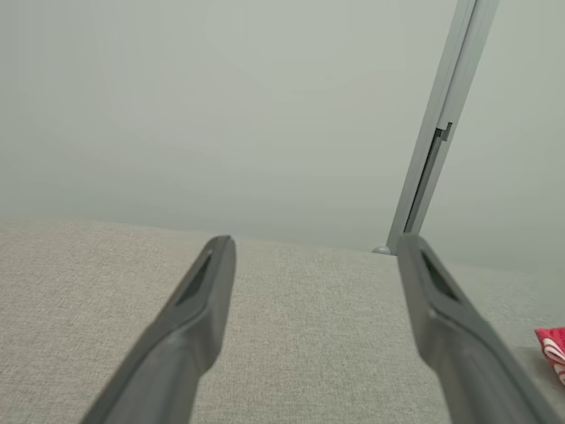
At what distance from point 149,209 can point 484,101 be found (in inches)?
24.46

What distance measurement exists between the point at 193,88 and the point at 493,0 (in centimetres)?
50.6

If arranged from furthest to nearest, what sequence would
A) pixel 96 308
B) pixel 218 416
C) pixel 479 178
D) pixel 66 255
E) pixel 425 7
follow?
1. pixel 479 178
2. pixel 425 7
3. pixel 66 255
4. pixel 96 308
5. pixel 218 416

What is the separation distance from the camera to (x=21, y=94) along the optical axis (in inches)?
25.84

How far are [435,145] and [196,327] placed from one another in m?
0.729

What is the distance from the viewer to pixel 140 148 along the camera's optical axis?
0.696 meters

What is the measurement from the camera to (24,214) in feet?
2.397

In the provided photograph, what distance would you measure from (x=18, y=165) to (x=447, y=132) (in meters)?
0.727

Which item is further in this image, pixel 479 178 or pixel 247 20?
pixel 479 178

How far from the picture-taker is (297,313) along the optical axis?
0.346 metres

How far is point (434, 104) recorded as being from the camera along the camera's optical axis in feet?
2.251

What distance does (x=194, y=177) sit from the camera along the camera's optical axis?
2.359 feet

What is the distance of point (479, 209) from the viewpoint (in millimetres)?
776

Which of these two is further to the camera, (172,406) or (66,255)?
(66,255)

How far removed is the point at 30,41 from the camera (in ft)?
2.059

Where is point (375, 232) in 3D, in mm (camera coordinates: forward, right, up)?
(775, 180, -39)

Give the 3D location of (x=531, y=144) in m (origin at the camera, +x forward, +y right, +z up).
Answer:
(0.724, 0.469, 0.129)

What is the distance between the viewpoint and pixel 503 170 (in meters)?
0.743

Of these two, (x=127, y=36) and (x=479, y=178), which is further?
(x=479, y=178)

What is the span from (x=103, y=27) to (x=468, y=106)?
601 millimetres

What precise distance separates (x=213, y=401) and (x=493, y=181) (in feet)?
2.277

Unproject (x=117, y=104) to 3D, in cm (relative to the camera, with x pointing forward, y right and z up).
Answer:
(66.7, -25.6, 16.9)

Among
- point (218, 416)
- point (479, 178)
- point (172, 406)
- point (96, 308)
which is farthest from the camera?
point (479, 178)
